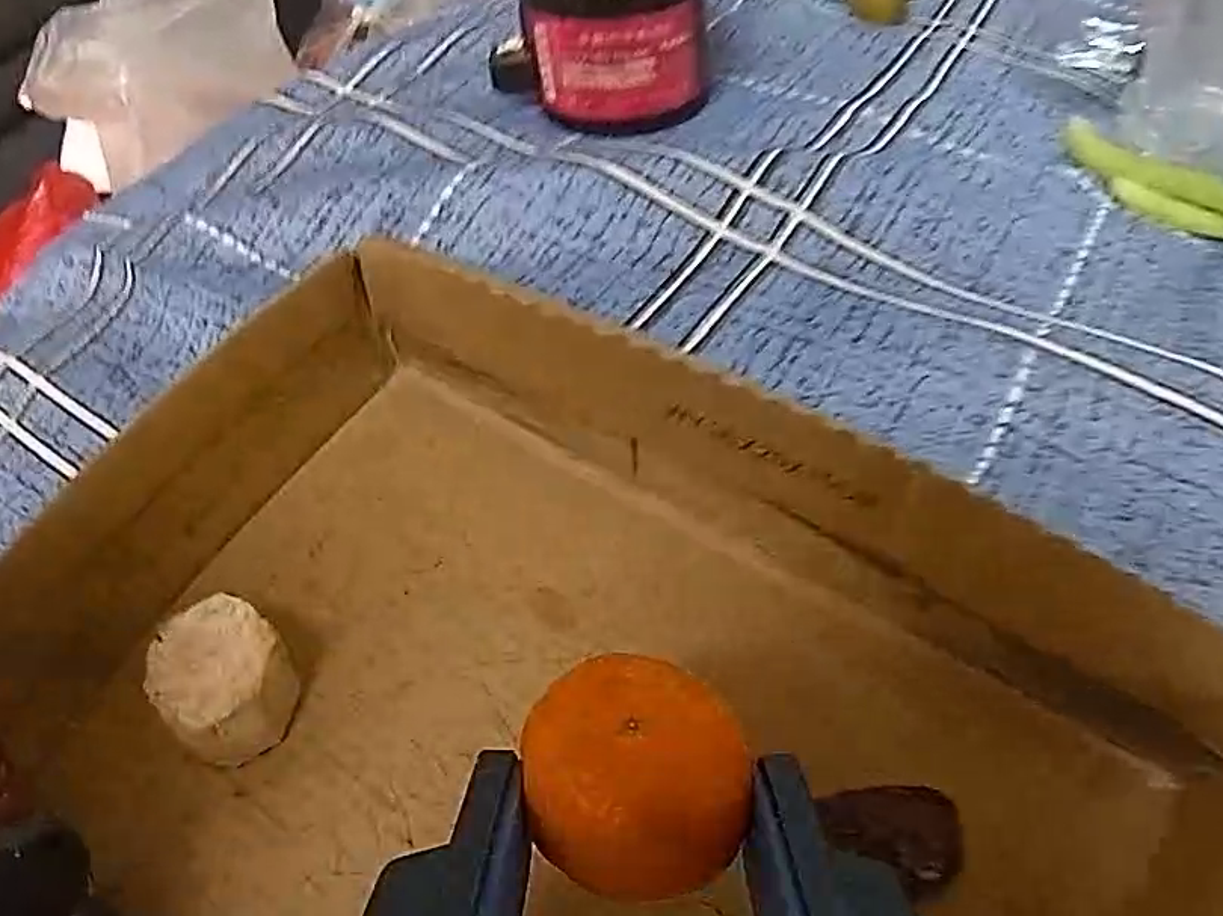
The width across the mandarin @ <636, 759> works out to 2.8 centimetres.
